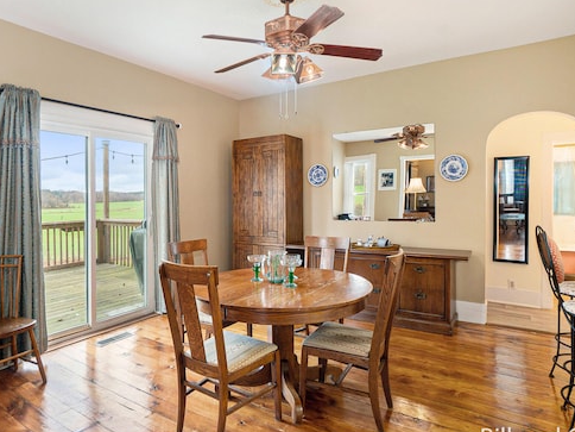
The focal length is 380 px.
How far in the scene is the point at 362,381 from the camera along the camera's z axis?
290cm

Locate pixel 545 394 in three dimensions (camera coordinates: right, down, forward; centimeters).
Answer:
(173, 119, 276)

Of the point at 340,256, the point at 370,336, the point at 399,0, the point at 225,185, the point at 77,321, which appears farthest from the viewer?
the point at 225,185

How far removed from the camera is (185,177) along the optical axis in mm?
4769

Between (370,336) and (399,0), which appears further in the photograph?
(399,0)

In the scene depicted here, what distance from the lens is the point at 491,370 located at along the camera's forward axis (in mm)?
3122

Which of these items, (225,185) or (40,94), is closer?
(40,94)

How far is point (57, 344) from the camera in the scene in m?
3.43

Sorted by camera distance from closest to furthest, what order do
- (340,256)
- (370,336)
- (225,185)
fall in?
(370,336)
(340,256)
(225,185)

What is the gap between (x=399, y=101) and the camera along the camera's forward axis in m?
4.56

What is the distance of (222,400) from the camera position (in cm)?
200

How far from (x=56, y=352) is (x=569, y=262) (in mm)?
6457

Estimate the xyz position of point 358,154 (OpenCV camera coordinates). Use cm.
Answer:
(88, -78, 489)

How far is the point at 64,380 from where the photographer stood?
9.20 feet

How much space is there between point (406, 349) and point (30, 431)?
2890 mm

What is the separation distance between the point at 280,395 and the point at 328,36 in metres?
3.03

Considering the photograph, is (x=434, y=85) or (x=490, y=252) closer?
(x=434, y=85)

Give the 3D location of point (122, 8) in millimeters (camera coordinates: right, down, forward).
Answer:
(-1302, -1635, 2904)

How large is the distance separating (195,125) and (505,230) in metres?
4.16

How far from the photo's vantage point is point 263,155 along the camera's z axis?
494cm

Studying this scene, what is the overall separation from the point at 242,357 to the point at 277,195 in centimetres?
287

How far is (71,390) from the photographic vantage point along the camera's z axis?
2657mm

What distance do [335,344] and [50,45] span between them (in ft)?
11.4
